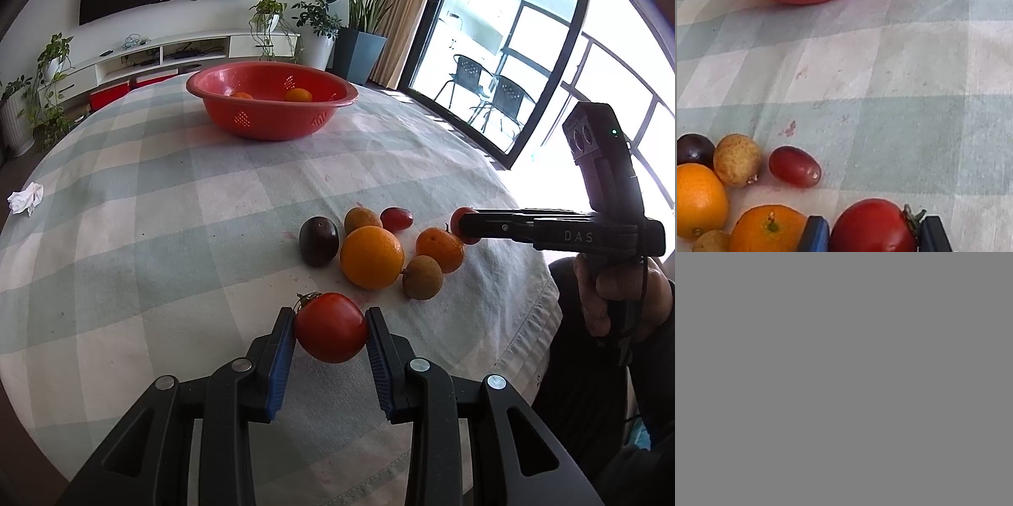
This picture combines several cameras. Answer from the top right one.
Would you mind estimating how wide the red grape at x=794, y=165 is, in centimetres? About 1.8 centimetres
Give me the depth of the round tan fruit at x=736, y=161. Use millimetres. About 172 millimetres
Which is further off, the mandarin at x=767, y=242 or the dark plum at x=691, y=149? The dark plum
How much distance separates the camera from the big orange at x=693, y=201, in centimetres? About 15.4 centimetres
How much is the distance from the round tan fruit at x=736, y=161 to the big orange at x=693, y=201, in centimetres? About 3.1 centimetres
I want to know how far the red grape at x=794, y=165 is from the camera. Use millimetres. About 164 millimetres
